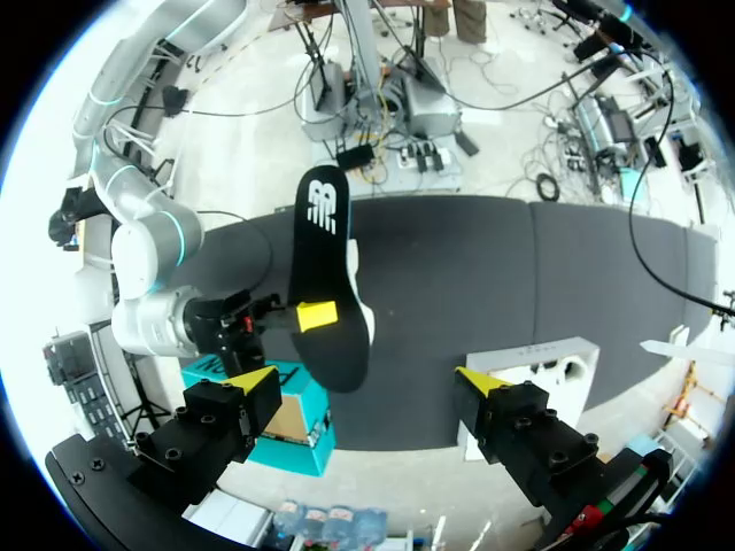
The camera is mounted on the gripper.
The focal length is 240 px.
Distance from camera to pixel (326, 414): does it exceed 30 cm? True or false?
True.
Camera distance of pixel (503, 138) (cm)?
About 113.9 cm.
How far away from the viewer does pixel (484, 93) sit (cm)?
About 111.7 cm.
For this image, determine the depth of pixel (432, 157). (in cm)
About 107.8 cm.
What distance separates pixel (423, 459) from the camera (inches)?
About 55.5 in.
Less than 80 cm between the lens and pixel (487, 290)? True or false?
True.
